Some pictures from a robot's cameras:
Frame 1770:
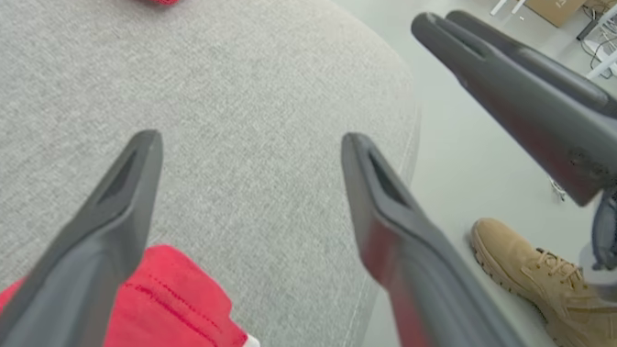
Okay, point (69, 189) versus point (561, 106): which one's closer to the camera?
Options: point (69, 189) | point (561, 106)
point (561, 106)
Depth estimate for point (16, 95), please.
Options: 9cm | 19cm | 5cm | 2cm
19cm
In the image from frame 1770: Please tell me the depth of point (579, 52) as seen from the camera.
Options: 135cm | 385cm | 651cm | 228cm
228cm
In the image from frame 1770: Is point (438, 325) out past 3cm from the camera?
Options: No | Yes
Yes
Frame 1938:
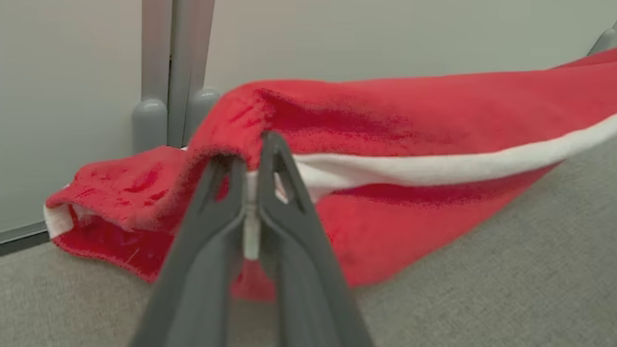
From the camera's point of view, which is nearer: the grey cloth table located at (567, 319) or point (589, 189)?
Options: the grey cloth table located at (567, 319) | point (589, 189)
the grey cloth table located at (567, 319)
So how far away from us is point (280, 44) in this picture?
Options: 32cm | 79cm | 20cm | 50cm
50cm
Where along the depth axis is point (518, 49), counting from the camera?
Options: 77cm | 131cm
77cm
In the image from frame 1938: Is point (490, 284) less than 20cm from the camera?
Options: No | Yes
No
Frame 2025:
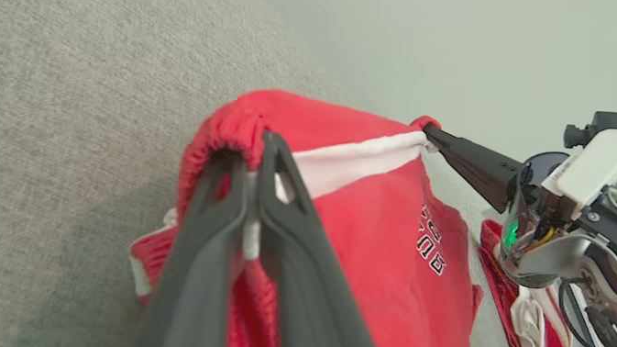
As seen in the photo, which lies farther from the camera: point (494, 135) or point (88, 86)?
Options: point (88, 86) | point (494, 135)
point (494, 135)
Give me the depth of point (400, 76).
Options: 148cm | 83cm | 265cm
83cm
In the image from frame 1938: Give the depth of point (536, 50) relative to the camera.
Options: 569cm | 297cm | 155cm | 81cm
81cm
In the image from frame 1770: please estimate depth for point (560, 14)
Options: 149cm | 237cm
237cm
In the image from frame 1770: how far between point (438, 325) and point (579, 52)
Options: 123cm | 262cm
262cm
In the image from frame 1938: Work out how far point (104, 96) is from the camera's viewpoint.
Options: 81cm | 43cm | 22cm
43cm
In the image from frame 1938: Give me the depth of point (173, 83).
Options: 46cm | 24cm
46cm
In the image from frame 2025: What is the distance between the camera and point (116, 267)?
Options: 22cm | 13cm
13cm
